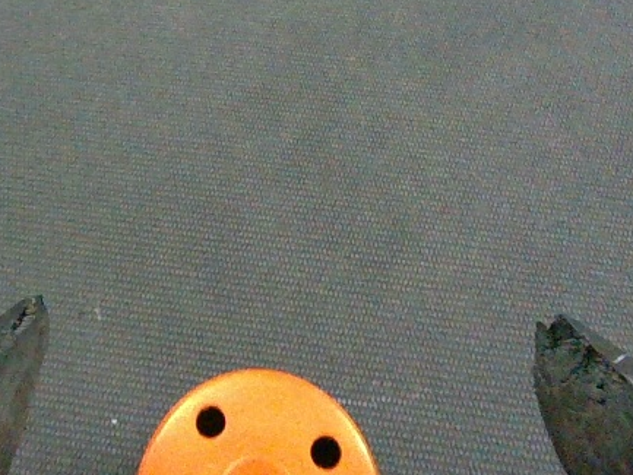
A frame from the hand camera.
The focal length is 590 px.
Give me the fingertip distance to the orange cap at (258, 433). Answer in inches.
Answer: Approximately 1.1in
